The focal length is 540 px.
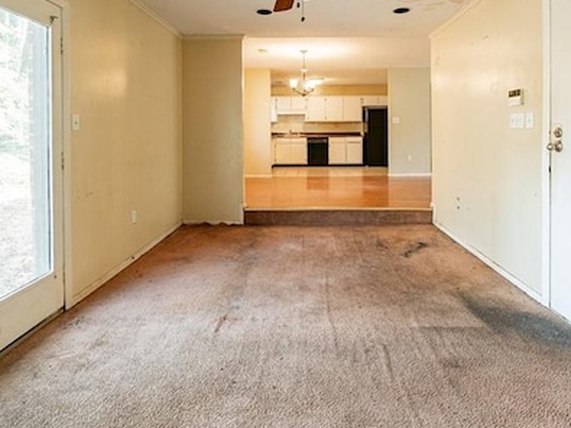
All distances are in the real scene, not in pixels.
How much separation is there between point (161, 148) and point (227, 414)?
167 inches

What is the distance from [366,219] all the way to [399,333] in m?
3.82

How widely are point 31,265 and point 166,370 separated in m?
1.17

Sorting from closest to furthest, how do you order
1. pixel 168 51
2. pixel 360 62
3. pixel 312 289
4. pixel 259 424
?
pixel 259 424 < pixel 312 289 < pixel 168 51 < pixel 360 62

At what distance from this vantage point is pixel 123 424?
81.7 inches

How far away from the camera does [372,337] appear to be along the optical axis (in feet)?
9.45

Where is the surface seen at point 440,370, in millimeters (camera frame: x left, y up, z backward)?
(-719, -729, -2413)

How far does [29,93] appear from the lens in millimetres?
3166

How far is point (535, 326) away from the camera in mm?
2946

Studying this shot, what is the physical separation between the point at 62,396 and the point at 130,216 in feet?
8.90

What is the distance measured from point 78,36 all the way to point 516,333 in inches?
131

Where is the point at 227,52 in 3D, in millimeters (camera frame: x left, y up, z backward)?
(674, 1935, -6641)

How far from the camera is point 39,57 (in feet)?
10.7

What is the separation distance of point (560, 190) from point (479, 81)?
1.87 metres

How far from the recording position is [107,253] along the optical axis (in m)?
4.33

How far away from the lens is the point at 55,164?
11.2 ft

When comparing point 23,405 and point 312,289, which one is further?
point 312,289

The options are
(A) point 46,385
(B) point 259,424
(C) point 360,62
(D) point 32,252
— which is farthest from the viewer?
(C) point 360,62

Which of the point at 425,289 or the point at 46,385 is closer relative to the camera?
the point at 46,385

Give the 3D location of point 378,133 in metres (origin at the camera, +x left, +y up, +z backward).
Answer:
(-2.55, 2.19, -14.57)

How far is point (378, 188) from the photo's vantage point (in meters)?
9.14

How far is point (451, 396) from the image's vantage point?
2.15m

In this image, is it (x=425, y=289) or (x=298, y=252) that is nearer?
(x=425, y=289)
